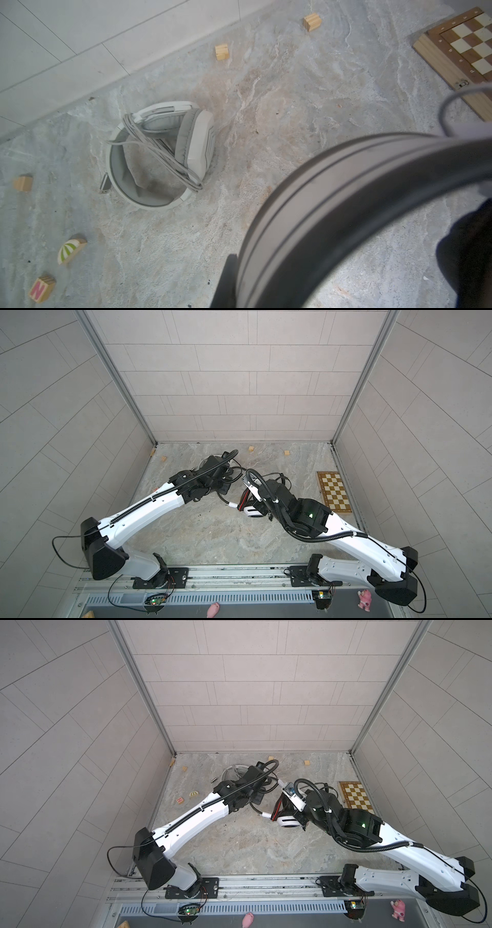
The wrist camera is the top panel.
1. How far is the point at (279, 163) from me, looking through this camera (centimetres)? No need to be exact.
34 cm
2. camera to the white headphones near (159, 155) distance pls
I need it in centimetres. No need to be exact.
29 cm
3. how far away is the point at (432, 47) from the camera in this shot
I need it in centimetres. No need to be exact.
34 cm
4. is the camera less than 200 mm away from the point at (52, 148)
no
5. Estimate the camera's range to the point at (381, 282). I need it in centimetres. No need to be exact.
27 cm
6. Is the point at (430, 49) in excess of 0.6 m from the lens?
no
